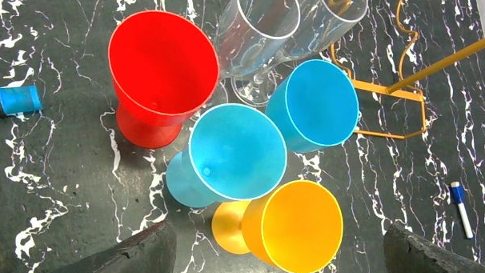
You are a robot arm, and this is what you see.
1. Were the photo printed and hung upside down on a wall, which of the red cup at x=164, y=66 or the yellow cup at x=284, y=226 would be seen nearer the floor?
The red cup.
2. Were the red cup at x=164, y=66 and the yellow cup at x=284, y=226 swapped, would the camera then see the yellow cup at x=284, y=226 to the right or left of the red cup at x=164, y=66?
Left.
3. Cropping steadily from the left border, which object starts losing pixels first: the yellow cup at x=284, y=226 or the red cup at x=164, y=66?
The red cup.
